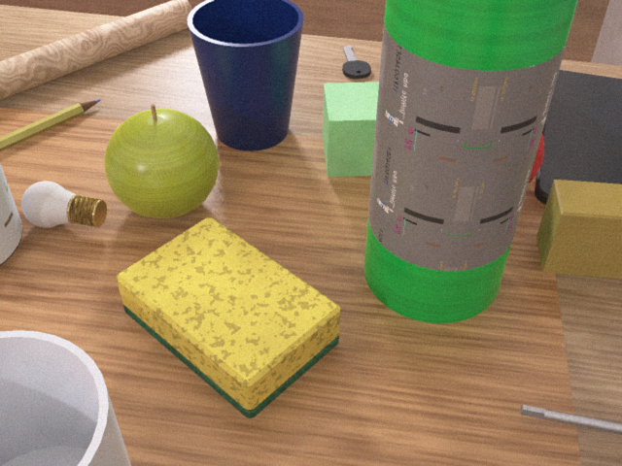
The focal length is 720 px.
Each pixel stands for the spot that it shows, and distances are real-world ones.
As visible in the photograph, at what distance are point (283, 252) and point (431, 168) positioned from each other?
0.428ft

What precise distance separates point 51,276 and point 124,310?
0.176 ft

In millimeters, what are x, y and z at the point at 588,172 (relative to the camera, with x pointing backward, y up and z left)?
(-459, 39, -177)

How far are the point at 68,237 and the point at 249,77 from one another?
0.474 feet

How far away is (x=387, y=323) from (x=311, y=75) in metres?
0.25

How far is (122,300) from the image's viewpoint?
373mm

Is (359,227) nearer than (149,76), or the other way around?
(359,227)

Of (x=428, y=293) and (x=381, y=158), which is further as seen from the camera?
(x=428, y=293)

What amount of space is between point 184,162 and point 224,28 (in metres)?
0.13

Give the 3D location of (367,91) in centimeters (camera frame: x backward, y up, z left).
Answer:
(-46.2, 9.1, -3.7)

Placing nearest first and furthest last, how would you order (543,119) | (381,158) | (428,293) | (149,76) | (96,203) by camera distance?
(543,119) < (381,158) < (428,293) < (96,203) < (149,76)

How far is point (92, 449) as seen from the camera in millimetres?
233

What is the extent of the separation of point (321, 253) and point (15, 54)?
33.4cm

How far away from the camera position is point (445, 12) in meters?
0.26

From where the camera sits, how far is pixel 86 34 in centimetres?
55.2

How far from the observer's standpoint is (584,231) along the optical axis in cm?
38.0

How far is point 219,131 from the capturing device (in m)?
0.49

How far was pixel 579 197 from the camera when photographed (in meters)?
0.38

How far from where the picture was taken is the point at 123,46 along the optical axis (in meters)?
0.57

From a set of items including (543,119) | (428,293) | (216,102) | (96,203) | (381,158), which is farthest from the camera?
(216,102)

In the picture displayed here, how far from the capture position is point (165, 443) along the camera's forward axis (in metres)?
0.33

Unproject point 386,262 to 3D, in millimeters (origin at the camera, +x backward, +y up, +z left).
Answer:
(-367, -15, -38)
